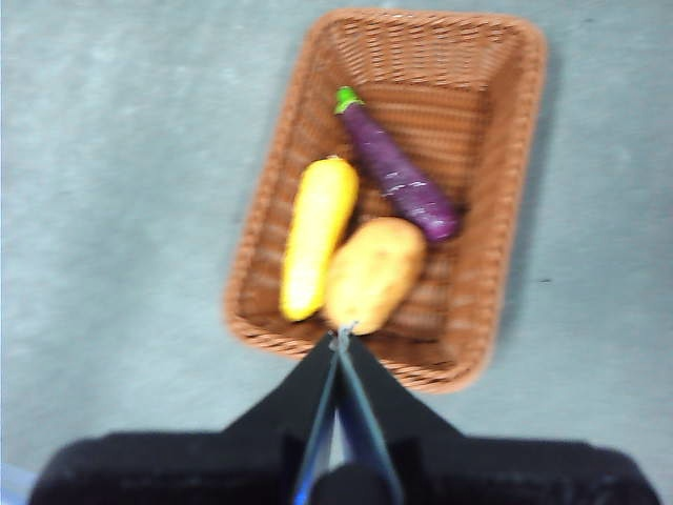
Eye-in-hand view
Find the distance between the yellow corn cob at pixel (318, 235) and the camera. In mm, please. 362mm
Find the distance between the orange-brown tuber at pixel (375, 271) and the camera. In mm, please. 329mm
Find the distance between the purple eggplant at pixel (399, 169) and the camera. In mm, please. 363mm
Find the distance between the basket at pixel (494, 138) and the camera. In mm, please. 384mm
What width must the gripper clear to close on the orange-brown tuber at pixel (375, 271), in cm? 5.9cm
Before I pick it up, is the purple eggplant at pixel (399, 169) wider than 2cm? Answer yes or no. yes
